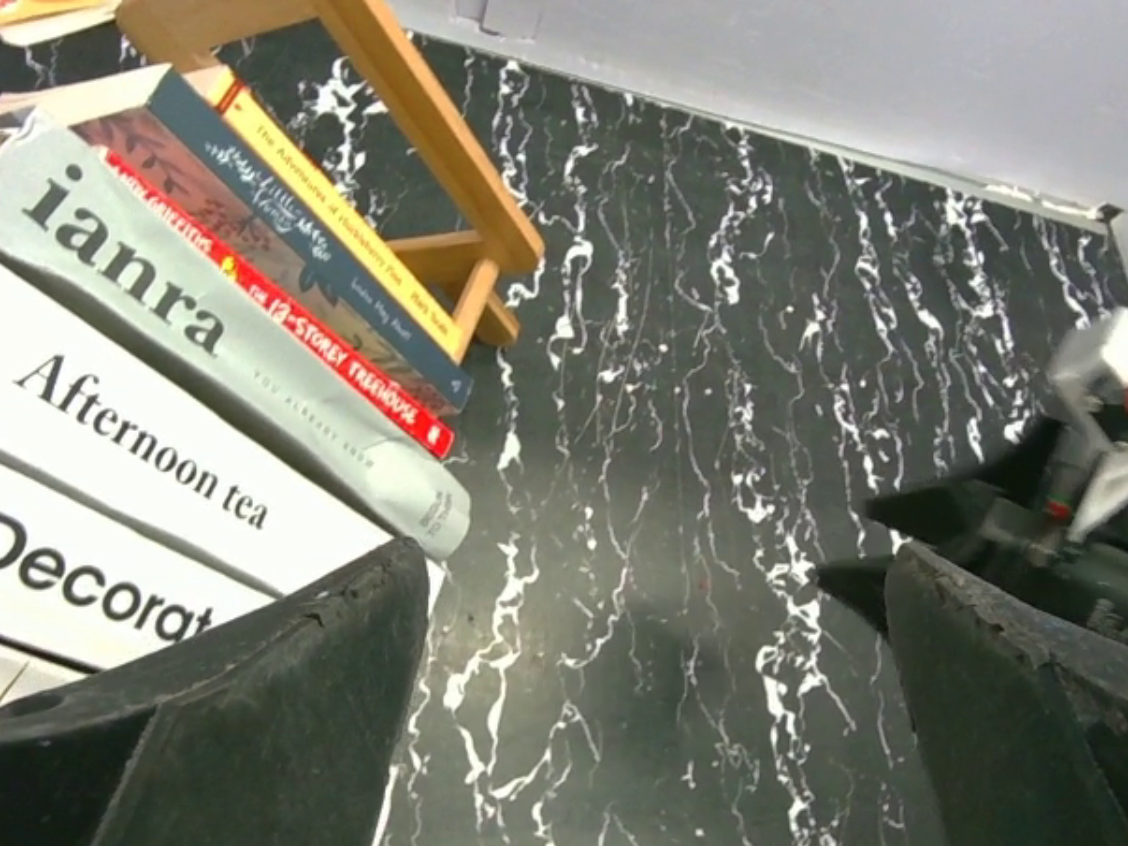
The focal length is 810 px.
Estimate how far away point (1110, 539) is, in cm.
31.8
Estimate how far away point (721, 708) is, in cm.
54.7
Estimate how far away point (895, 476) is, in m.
0.68
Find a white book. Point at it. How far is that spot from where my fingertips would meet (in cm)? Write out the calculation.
Where the fingertips would meet: pixel (655, 553), depth ~ 14.9 cm
White book: pixel (8, 373), depth ~ 21.3 cm
Ahead = object depth - fingertip depth = 21.3 - 14.9 = 6.4 cm
Right of the fingertips ~ -17.4 cm
Down from the fingertips ~ -4.0 cm
Straight-line distance = sqrt(ahead**2 + right**2 + down**2) = sqrt(6.4**2 + (-17.4)**2 + (-4.0)**2) = 19.0 cm
